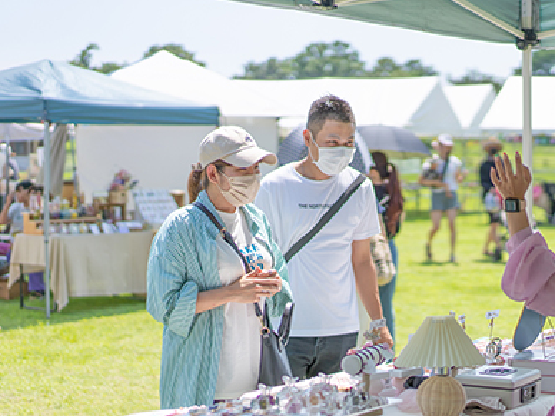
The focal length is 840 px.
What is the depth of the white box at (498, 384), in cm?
254.1
